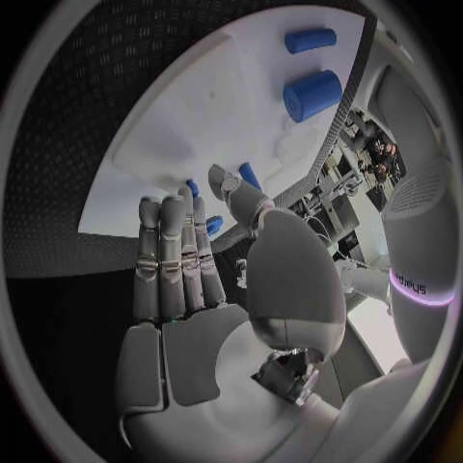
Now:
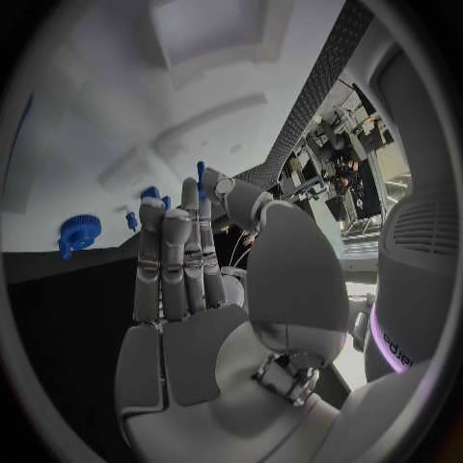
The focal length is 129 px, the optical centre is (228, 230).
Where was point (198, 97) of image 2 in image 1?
[283, 143]
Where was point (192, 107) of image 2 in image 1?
[279, 148]
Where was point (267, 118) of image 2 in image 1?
[312, 143]
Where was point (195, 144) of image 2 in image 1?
[276, 166]
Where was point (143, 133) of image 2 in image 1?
[255, 162]
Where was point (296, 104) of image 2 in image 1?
[328, 128]
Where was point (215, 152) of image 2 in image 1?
[283, 169]
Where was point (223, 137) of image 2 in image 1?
[289, 160]
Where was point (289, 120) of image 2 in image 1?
[324, 138]
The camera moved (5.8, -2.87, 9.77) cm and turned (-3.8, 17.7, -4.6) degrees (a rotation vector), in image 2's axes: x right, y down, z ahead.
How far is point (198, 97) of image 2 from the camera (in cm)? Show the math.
Match in image 1: (283, 143)
Lens distortion: too large to triangulate
Estimated depth: about 7.5 cm
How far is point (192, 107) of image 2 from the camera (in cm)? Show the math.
Match in image 1: (279, 148)
Lens distortion: too large to triangulate
Estimated depth: about 8.0 cm
